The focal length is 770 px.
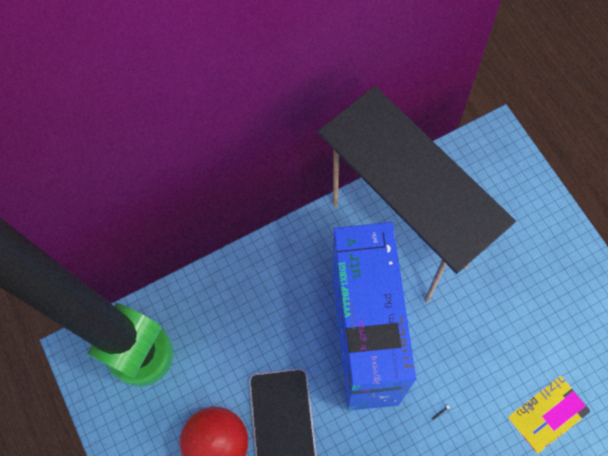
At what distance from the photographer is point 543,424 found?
946 millimetres

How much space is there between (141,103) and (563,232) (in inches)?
22.67

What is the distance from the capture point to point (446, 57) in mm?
1064

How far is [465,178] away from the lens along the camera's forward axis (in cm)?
84.4

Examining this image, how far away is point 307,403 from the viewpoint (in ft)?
3.136

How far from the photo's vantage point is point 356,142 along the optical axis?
86.3 cm

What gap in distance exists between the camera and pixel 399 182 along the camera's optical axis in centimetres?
84.5

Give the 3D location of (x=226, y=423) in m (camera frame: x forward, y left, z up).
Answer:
(0.892, 0.089, -0.226)

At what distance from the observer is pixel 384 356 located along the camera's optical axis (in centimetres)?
77.0

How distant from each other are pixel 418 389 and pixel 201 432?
274 mm

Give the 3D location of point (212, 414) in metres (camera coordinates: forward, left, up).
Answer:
(0.898, 0.107, -0.217)

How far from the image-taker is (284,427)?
0.947 m

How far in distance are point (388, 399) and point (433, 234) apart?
8.08 inches

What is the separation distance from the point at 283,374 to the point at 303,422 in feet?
0.209

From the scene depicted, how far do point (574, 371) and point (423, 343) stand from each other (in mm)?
186

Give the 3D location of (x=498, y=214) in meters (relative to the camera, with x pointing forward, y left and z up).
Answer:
(0.829, -0.207, 0.014)

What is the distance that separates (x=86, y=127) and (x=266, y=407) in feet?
1.335

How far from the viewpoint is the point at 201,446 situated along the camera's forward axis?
87.9cm
